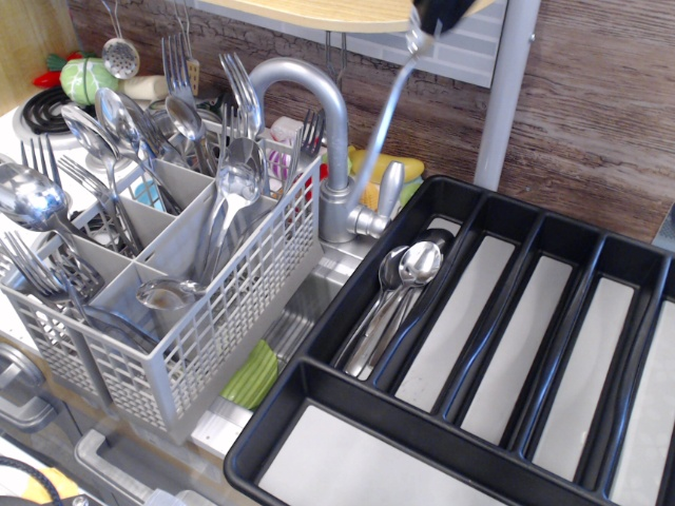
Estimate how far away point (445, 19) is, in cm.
41.4
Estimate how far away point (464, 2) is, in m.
0.394
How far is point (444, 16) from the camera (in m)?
0.415
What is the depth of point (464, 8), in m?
0.400
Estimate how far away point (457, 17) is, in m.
0.407
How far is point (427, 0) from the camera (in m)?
0.384
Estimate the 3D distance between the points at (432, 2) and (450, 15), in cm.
2.4
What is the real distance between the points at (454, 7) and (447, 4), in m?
0.009
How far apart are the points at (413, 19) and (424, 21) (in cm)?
0.8
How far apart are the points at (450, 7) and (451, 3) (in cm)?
0.3
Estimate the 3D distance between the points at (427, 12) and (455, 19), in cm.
2.4
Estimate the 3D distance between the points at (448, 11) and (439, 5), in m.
0.015
